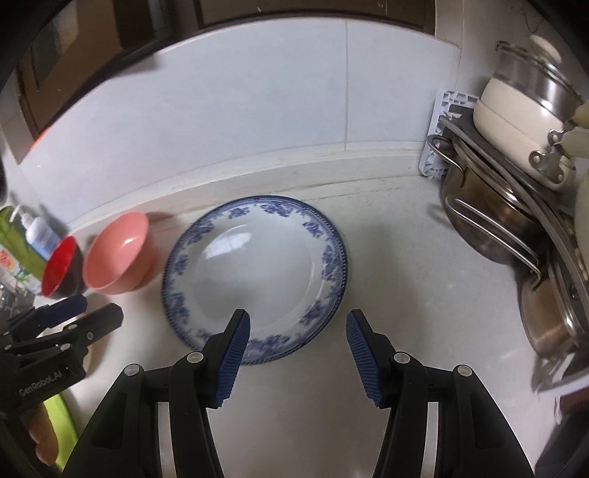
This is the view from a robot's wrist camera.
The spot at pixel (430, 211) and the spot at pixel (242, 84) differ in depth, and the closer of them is the spot at pixel (242, 84).
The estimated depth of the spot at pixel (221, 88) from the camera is 192 mm.
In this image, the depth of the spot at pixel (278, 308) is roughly 213 mm.
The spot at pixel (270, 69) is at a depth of 185 mm.
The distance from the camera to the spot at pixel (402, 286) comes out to 215 mm.
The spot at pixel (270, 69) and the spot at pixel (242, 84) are 35 mm apart.
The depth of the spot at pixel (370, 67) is 189 mm.
